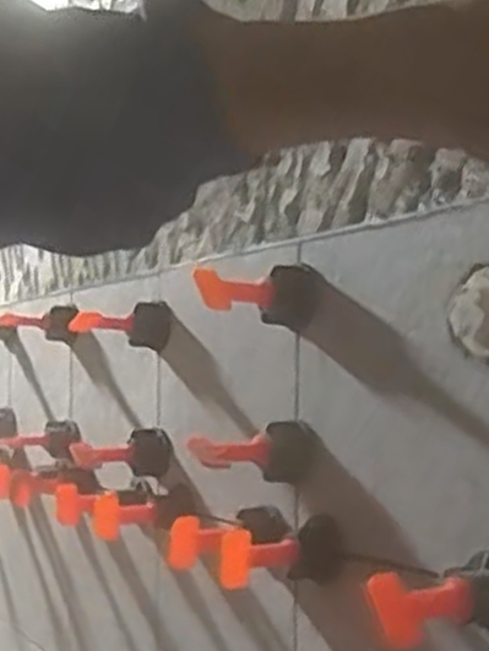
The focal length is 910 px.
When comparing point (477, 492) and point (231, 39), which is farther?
point (477, 492)

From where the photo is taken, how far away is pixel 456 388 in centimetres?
36.1

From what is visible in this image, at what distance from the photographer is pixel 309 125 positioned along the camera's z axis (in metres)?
0.310

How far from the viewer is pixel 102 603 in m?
0.625

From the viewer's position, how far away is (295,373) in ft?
1.479

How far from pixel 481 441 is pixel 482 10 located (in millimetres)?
158

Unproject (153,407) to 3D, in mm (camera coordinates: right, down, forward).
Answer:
(-58, 53, 576)

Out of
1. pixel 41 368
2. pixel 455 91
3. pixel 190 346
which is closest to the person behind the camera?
pixel 455 91

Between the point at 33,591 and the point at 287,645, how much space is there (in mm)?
372

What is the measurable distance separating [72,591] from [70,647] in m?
0.048

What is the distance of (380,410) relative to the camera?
39.9 cm

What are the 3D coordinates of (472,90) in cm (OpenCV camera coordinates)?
(6.7, -6.9, 27.8)

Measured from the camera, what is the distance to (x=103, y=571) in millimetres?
621

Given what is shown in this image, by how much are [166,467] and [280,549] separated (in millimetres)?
170

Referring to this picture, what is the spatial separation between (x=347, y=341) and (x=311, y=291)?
3.6cm

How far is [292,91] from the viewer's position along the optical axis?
30.6cm

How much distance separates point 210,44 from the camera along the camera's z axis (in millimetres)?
309

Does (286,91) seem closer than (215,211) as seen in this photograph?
Yes

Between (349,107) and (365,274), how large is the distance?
12.1cm

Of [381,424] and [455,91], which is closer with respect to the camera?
[455,91]

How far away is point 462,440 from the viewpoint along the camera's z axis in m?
0.358

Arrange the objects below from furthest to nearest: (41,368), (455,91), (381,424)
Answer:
(41,368), (381,424), (455,91)

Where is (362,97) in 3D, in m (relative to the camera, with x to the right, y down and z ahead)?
(0.037, -0.072, 0.297)
